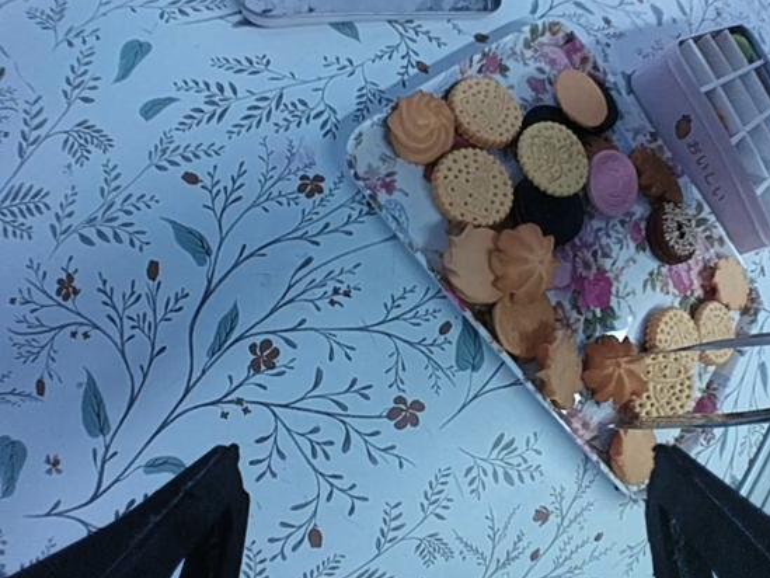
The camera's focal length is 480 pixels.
Picture-wise, is the golden cookie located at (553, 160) up or down from the floral tray located at (619, 285)? up
Is the hand placed to the left of the floral tray located at (619, 285)? Answer yes or no. yes
what side of the gripper is the golden cookie on, horizontally speaking, in this image? right
